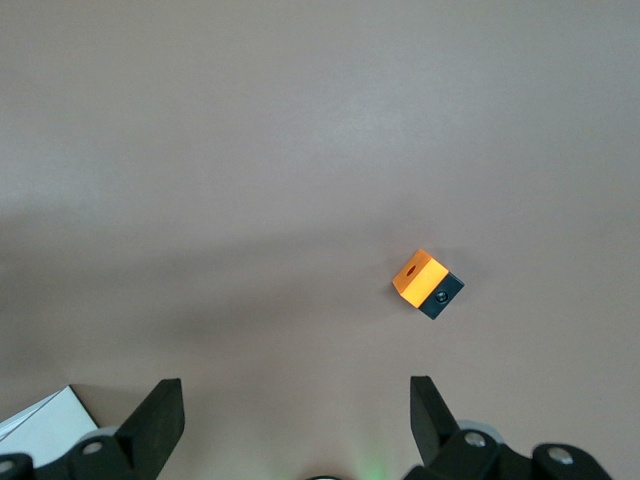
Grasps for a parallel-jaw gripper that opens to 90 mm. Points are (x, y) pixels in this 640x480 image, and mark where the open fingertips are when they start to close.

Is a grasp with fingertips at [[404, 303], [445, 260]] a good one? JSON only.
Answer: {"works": true}

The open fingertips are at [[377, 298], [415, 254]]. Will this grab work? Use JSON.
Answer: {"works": false, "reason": "slips"}

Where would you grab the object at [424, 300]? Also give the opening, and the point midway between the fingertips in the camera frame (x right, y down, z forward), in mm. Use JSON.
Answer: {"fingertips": [[410, 306], [445, 260]], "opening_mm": 87, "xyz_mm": [160, 64, 587]}

